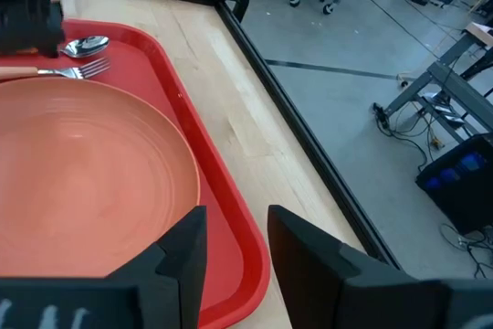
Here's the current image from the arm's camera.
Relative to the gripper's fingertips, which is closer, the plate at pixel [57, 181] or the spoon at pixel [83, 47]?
the plate
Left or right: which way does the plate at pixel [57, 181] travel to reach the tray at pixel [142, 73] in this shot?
right
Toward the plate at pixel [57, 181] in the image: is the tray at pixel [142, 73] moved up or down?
down
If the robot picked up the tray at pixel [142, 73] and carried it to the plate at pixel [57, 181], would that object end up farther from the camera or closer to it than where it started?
closer
